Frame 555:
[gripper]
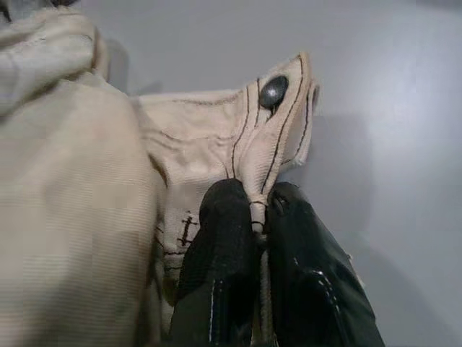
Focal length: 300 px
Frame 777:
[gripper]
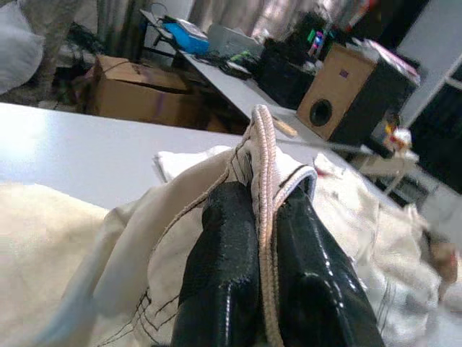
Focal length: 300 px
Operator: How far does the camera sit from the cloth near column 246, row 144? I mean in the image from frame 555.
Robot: 10.5 centimetres or so.
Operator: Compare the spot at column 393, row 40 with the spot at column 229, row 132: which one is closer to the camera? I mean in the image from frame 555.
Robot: It's the spot at column 229, row 132.
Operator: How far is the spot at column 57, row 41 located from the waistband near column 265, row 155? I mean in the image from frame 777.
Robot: The distance is about 122.5 centimetres.
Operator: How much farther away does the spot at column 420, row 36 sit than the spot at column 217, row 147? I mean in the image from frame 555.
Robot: About 5.4 centimetres.
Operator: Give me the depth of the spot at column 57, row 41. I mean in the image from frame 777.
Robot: Close to 102.2 centimetres.
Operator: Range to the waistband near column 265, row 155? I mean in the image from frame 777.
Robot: 7.8 centimetres.
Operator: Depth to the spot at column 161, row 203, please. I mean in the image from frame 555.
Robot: Estimated at 11.0 centimetres.
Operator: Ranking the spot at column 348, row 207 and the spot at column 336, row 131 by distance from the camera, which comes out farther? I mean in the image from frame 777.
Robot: The spot at column 336, row 131, I'd say.
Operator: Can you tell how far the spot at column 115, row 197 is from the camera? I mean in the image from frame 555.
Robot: I'd estimate 9.8 centimetres.
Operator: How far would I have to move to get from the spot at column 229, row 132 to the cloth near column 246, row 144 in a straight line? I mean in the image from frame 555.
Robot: I get 1.9 centimetres.
